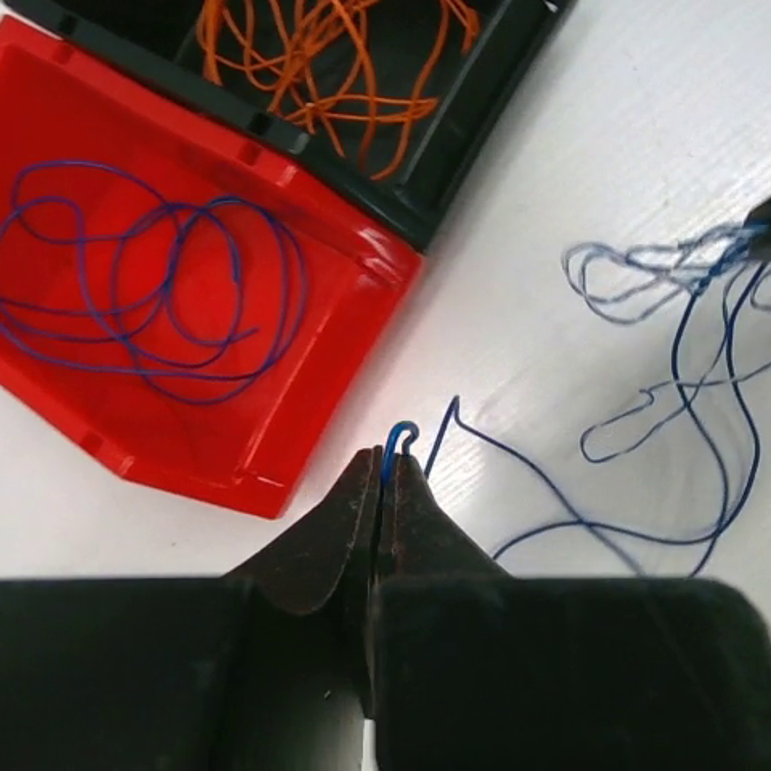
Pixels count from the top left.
To be level with the adjoining black plastic bin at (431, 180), the gripper must still advance 12.8 centimetres.
To line up with the adjoining black plastic bin, the gripper must shift right.
